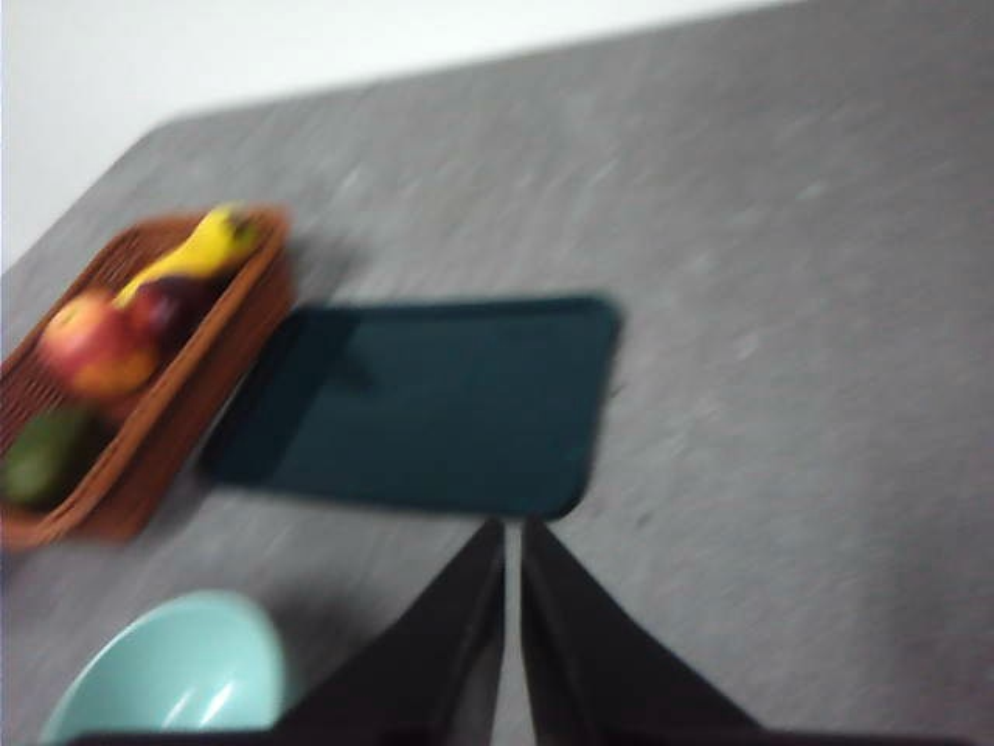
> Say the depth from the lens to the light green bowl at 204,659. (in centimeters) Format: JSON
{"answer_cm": 34}
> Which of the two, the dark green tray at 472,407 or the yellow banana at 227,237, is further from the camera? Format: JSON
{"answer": "yellow banana"}
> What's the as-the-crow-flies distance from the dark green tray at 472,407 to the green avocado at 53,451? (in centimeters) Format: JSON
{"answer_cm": 28}
